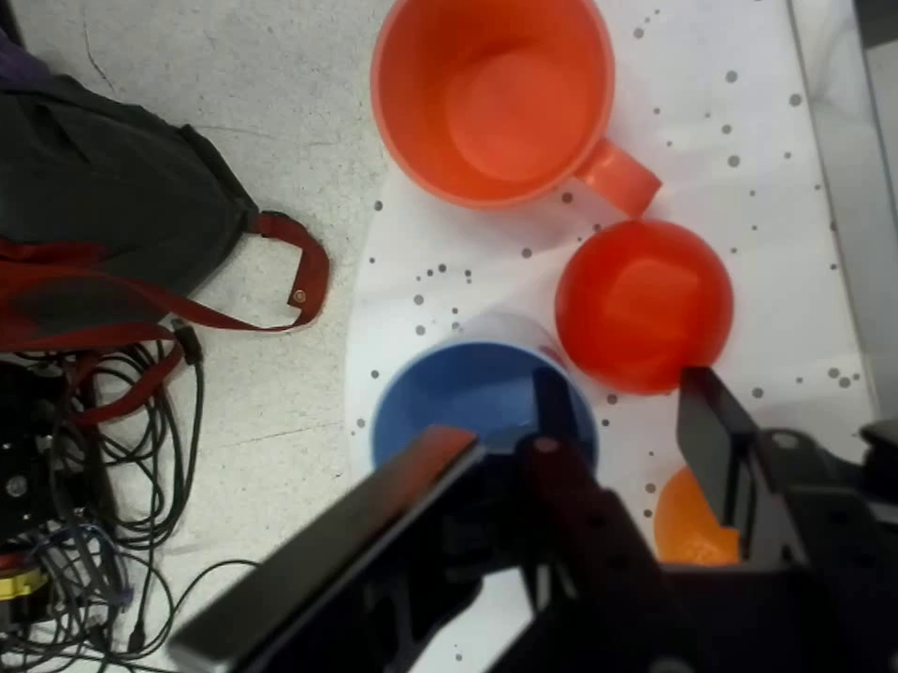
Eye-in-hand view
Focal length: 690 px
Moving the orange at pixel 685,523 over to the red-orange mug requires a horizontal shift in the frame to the left.
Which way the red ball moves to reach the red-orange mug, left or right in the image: left.
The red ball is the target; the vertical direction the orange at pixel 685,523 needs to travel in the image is up.
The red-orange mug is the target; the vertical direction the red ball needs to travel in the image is up.
